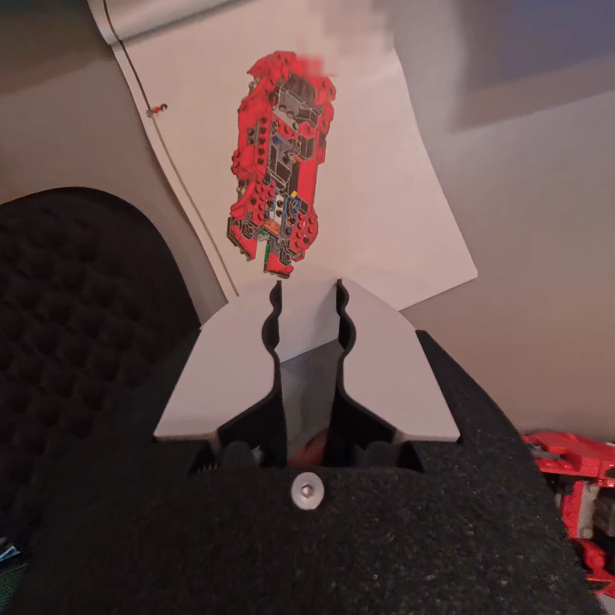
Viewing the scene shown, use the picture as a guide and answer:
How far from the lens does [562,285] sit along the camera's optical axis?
0.477 ft

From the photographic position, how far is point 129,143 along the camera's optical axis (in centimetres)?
14.4

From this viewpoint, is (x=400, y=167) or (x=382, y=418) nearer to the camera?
(x=382, y=418)

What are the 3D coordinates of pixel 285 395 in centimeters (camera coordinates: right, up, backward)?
(-1.2, -4.8, -15.3)

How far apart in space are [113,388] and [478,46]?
0.250 metres

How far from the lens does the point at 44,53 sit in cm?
14.1

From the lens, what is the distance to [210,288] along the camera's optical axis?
149mm

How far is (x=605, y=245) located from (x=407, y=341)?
145 mm

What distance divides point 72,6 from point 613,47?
0.278 meters

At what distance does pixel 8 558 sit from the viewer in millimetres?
208

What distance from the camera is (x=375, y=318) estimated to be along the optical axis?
0.321 feet

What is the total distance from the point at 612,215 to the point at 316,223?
15.7 centimetres

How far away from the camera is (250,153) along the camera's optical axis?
14.3 cm

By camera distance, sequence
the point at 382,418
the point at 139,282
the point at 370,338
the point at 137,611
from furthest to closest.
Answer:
the point at 139,282 → the point at 370,338 → the point at 382,418 → the point at 137,611

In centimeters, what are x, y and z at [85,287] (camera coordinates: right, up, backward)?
(-10.4, 1.0, -13.2)

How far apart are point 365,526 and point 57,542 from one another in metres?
0.052

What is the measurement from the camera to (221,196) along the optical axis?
0.145m

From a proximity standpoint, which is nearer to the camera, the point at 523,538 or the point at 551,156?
the point at 523,538

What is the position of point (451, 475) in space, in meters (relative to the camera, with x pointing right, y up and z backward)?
(0.029, -0.033, -0.056)

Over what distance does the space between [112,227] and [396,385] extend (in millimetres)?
144

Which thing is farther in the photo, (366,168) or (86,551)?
(366,168)

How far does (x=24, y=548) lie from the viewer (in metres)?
0.140

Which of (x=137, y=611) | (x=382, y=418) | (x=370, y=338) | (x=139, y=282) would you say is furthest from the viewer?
(x=139, y=282)
